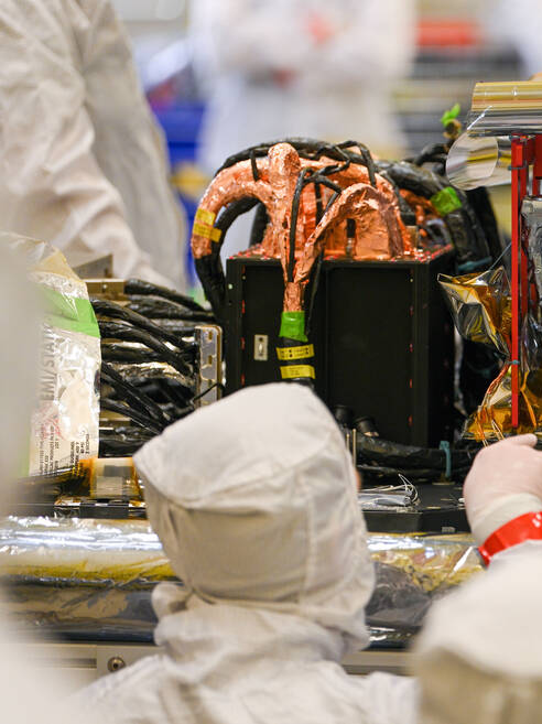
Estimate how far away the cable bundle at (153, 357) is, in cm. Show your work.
Edge pixels: (130, 279), (130, 454)
Physical span ≈ 19.3 cm
Span in pixels = 454 − 279 = 175 px
Focal length ≈ 3830 px
Depth = focal length × physical span ÷ span in pixels = 3830 × 19.3 ÷ 175 = 422.4 cm
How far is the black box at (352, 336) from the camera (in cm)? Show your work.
Edge pixels: (223, 348), (454, 348)
Physical span ≈ 25.0 cm
Span in pixels = 454 − 223 = 231 px
Depth = focal length × physical span ÷ span in pixels = 3830 × 25.0 ÷ 231 = 414.5 cm
